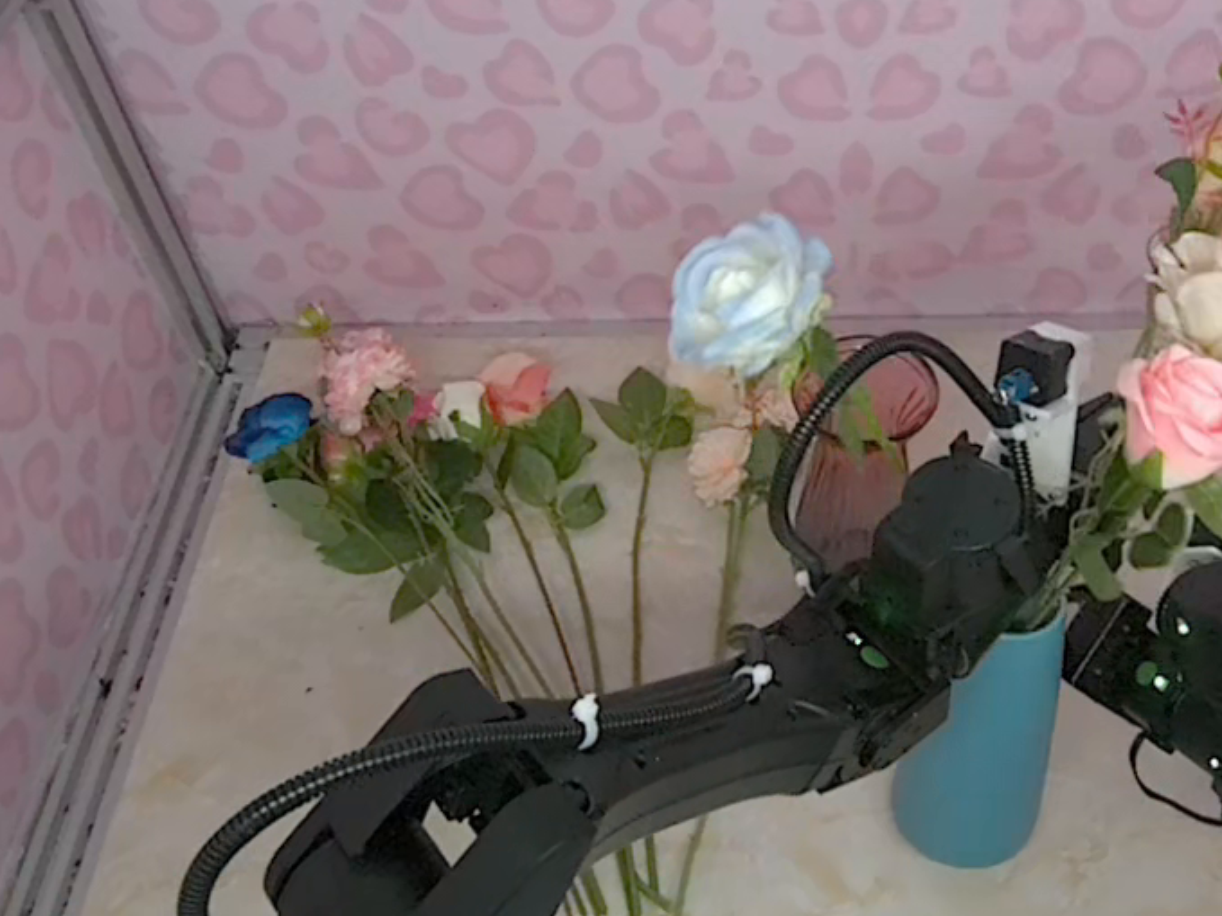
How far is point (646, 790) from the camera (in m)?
0.54
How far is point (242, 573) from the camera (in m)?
1.07
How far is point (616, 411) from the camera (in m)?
1.13
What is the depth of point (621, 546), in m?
1.08
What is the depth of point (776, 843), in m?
0.92
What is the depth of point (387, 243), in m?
1.20
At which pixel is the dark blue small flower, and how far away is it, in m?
(276, 425), 1.073 m
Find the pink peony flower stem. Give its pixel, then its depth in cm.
(360, 366), 104.8 cm
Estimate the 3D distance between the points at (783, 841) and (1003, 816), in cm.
15.0
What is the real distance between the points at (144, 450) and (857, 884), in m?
0.72
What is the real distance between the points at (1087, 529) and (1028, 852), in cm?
29.0
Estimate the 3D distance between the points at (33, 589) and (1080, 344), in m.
0.80
